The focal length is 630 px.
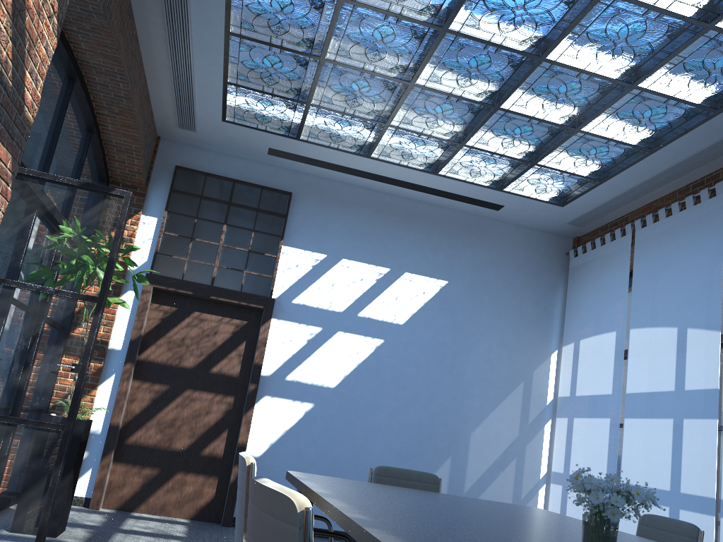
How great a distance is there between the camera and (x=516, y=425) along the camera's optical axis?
7.42 metres

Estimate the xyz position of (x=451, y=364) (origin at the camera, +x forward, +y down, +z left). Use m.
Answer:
(7.37, 0.81, -1.06)

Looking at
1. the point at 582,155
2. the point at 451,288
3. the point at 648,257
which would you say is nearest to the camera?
the point at 582,155

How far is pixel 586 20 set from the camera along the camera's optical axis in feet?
13.7

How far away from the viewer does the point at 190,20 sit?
15.9ft

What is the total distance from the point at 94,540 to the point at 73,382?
160 centimetres

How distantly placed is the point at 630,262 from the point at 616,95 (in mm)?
2748

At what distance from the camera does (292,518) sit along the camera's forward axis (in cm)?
158

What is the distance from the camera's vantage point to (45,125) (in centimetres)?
478

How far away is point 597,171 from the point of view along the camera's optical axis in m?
6.22

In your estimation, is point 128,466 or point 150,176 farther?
point 150,176

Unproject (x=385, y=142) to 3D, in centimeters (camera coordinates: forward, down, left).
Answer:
(635, -155, -25)

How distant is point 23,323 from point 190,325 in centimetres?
285

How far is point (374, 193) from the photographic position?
24.7 feet

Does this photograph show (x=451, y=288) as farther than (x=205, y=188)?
Yes

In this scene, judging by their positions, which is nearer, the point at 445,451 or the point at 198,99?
the point at 198,99

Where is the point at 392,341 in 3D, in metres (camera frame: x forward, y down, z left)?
(7.26, 0.53, -0.36)

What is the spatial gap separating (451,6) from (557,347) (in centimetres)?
469

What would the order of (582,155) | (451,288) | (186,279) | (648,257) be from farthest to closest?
(451,288)
(186,279)
(648,257)
(582,155)

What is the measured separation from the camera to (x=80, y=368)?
3983mm

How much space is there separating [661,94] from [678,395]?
259cm

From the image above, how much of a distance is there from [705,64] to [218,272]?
16.1ft

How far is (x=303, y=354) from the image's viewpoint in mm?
6995
